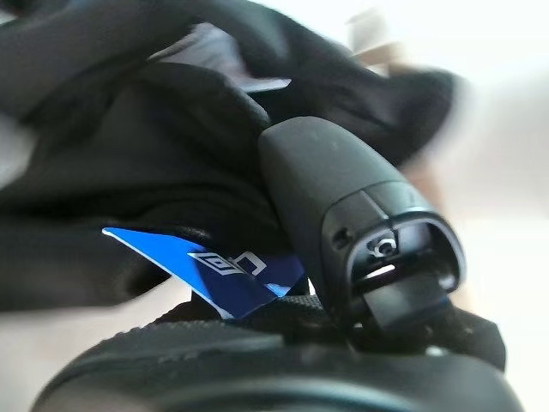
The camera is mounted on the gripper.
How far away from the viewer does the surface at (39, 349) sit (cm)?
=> I'd say 23.3 centimetres.
